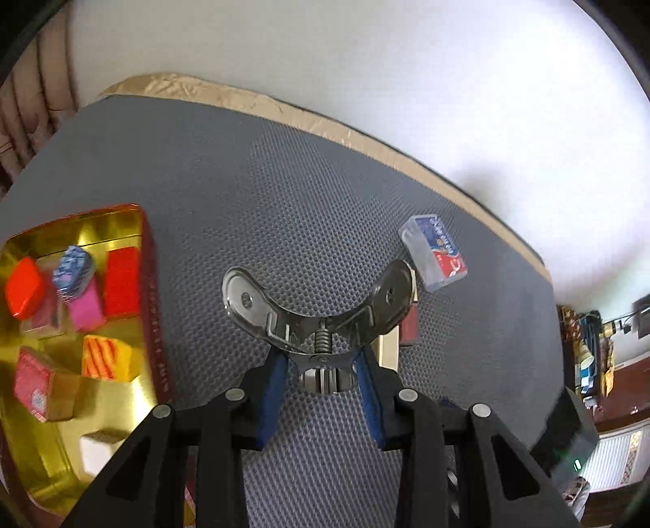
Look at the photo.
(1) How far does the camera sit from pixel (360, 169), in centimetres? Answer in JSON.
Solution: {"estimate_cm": 32.9}
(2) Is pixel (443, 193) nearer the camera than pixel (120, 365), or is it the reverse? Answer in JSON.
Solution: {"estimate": "pixel (120, 365)"}
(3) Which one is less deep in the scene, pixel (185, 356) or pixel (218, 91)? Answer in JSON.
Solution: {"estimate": "pixel (185, 356)"}
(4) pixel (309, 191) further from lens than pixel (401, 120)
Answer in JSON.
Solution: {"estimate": false}
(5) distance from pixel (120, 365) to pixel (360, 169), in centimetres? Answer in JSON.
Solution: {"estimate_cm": 36.3}
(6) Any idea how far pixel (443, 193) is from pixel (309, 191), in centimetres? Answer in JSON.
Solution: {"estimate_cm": 26.7}
